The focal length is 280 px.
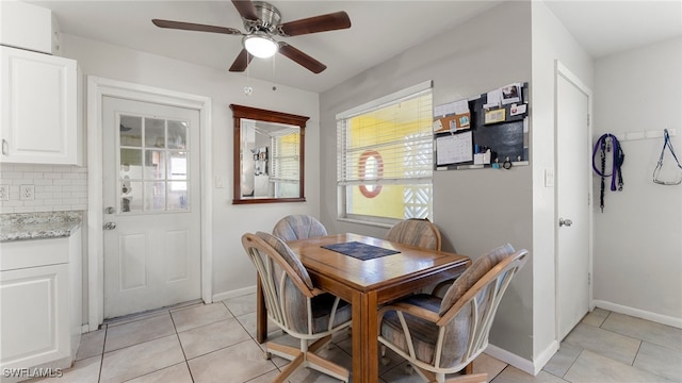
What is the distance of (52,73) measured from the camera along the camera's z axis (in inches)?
76.3

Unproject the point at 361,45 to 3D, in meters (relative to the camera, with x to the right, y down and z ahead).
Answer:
(0.18, -1.28, 2.46)

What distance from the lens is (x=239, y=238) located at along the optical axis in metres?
3.14

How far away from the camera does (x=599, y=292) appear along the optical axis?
277cm

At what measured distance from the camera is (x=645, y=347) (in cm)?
207

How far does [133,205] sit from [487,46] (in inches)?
127

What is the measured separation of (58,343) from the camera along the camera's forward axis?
180 cm

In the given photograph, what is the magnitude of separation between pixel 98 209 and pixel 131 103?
99 cm

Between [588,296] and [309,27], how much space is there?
11.1 ft

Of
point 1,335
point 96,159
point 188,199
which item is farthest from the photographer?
point 188,199

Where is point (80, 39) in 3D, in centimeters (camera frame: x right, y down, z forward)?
(-214, -125, 232)

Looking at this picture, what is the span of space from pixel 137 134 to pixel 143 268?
4.16 feet

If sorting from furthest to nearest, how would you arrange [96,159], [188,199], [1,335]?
[188,199] > [96,159] > [1,335]

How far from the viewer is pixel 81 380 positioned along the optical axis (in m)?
1.75

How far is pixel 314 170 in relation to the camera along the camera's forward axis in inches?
146

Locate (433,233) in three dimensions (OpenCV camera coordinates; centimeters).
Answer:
(71, 33, 218)

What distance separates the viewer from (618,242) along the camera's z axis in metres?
2.66

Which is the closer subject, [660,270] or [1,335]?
[1,335]

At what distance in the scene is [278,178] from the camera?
11.3 feet

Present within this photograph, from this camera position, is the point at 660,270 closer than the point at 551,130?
No

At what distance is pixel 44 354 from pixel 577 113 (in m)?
4.24

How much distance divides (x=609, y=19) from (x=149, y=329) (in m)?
4.32
